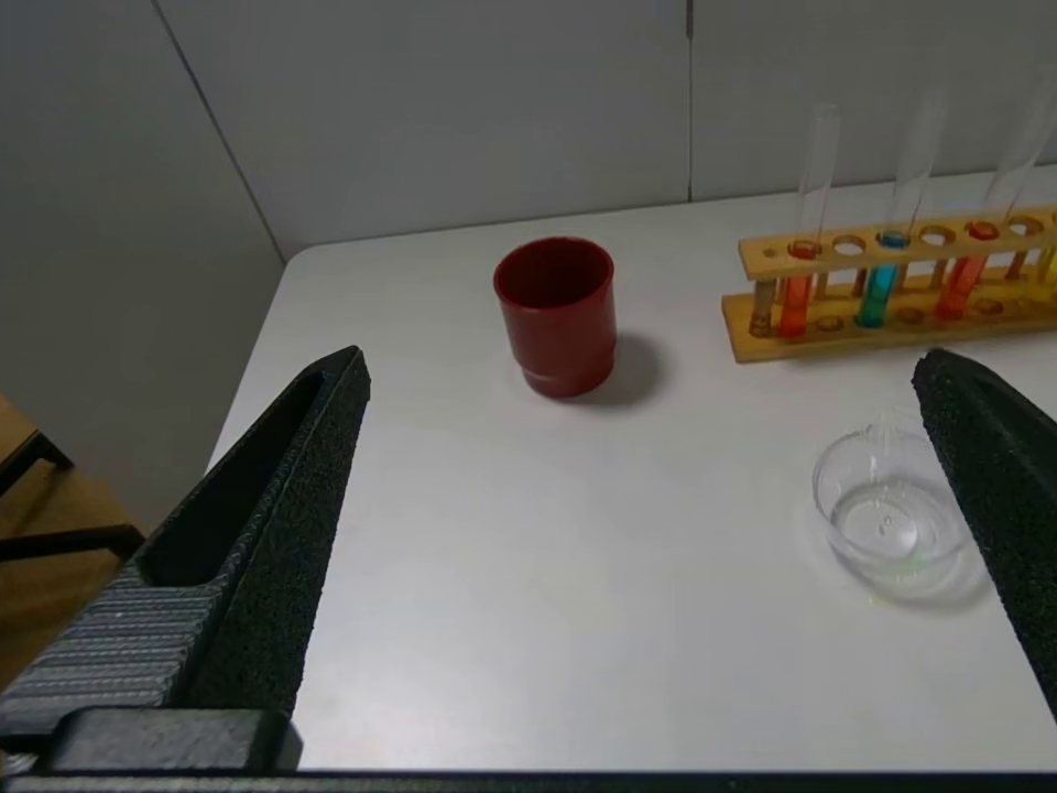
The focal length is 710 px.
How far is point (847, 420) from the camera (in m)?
0.47
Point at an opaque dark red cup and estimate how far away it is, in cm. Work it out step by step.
Pixel: (554, 273)
Edges: (543, 239), (586, 391)
Apparent size = sqrt((586 - 543)^2 + (391 - 239)^2) = 158 px
True size ≈ 11.1 cm
Distance = focal length * true size / apparent size = 710 * 11.1 / 158 = 49.9 cm
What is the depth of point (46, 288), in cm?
73.3
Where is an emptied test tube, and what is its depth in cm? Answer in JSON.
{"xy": [1054, 86], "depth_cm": 60.8}
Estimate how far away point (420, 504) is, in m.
0.47
